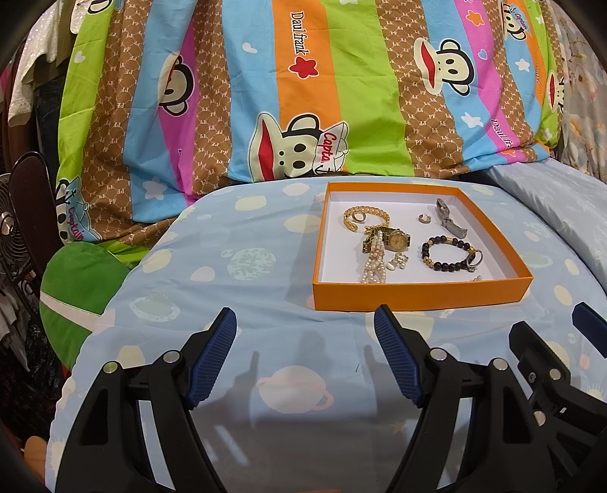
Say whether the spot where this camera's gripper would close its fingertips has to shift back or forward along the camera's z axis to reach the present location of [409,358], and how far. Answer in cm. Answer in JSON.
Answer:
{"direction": "back", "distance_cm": 6.1}

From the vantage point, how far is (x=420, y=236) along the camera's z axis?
0.251 metres

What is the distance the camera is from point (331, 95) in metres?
0.431

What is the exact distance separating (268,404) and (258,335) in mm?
58

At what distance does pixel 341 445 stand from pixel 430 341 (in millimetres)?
97

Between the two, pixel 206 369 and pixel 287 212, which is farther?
pixel 287 212

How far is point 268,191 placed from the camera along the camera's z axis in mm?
397

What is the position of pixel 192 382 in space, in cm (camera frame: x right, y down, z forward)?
(-3.6, 4.4, 6.0)

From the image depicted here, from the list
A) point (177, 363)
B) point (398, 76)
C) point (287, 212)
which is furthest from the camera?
point (398, 76)

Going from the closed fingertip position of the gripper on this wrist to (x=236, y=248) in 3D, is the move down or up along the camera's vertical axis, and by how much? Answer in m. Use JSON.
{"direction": "up", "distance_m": 0.033}

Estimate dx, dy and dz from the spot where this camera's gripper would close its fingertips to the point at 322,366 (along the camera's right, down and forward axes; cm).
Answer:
(1.3, 4.7, 1.4)

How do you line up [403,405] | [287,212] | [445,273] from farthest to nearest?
[287,212], [445,273], [403,405]

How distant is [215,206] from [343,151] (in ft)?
0.926

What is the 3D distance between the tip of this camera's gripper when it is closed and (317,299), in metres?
0.046

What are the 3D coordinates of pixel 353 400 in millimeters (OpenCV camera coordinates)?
(31, 97, 121)

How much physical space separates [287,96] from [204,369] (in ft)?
1.654

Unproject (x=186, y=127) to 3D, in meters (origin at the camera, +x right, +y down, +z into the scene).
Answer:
(-0.299, -0.302, 0.486)

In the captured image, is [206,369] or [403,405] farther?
[403,405]

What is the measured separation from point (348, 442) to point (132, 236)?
0.539 meters

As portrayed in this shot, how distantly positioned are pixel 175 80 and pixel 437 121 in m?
0.669

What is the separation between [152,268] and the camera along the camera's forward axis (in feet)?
0.814

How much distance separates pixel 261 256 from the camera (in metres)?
0.250

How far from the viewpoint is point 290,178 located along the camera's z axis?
46.9 cm

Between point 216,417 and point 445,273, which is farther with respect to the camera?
point 445,273

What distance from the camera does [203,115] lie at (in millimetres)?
484

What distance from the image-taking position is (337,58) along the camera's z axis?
1.374ft

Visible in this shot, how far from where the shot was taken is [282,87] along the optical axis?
415 millimetres
